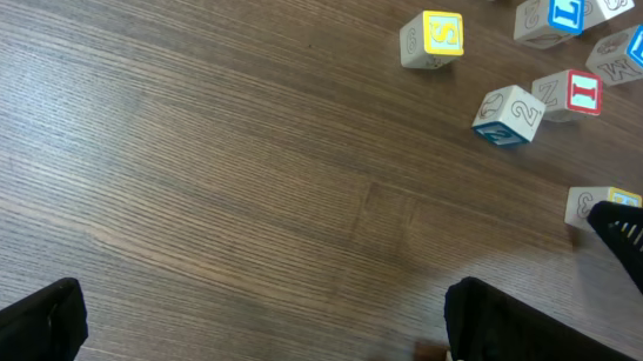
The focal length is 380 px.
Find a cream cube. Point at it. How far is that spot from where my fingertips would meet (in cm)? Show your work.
Where the fingertips would meet: pixel (269, 298), depth ≈ 9.5 cm
Cream cube: pixel (510, 113), depth ≈ 26.0 cm
Forward = object depth - fingertip depth = 26.0 - 9.5 = 16.5 cm
Right of the fingertips ≈ 16.4 cm
Down from the fingertips ≈ -6.8 cm
Distance = sqrt(forward^2 + right^2 + down^2) = sqrt(16.5^2 + 16.4^2 + (-6.8)^2) = 24.2 cm
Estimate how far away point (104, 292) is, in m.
0.23
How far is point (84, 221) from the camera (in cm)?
23.0
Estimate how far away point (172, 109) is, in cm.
24.6
